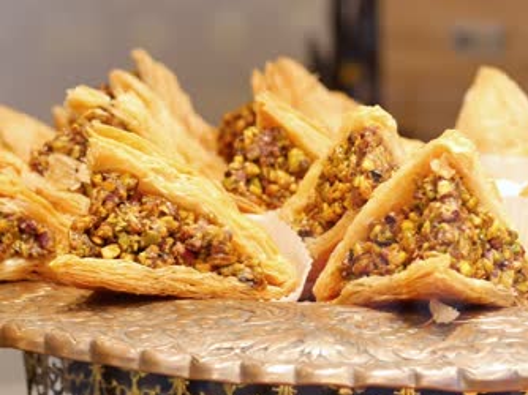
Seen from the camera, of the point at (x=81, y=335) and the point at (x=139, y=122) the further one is the point at (x=139, y=122).
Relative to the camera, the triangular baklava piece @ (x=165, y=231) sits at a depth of 0.537 m.
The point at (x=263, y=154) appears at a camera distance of 0.607 m.
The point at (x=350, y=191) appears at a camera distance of 0.554 m.
